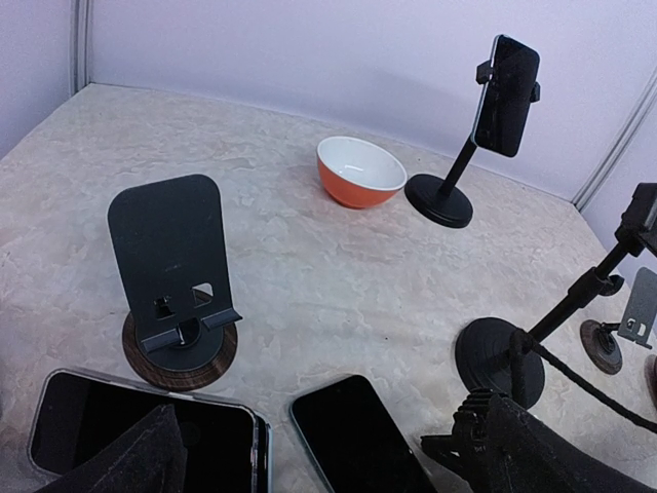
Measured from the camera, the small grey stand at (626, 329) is 35.1 centimeters away.
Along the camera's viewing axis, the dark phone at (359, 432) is 24.4 centimeters out.
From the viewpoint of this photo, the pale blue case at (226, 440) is 20.3 centimeters away.
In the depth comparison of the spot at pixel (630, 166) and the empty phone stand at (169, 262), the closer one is the empty phone stand at (169, 262).
